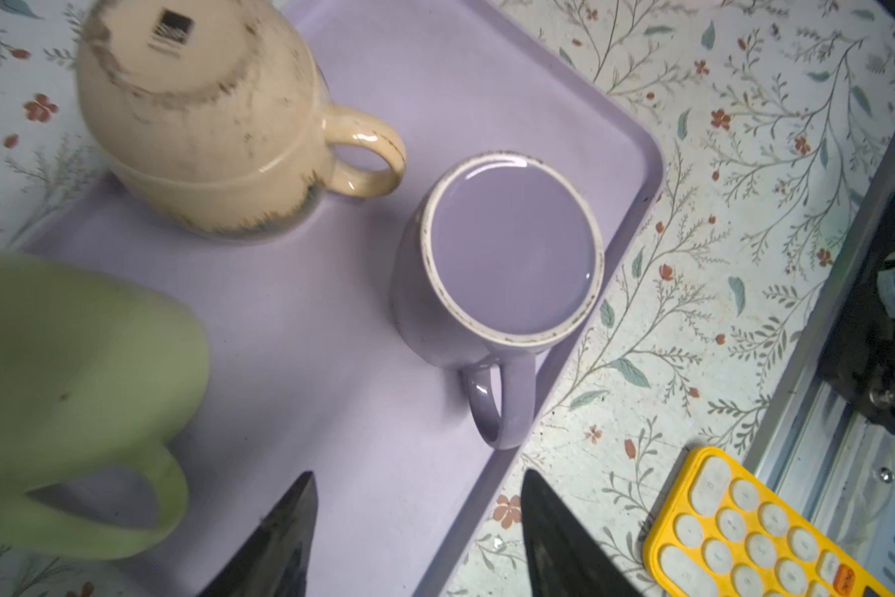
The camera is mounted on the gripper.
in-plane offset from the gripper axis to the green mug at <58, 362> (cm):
left: 10.6, up: 2.7
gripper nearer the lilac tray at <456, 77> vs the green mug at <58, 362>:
green mug
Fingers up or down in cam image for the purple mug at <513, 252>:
up
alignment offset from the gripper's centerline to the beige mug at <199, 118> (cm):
left: 7.6, up: 8.8
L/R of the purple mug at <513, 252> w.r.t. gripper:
right
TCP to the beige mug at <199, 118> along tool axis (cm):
7.2
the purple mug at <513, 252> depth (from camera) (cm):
13.0
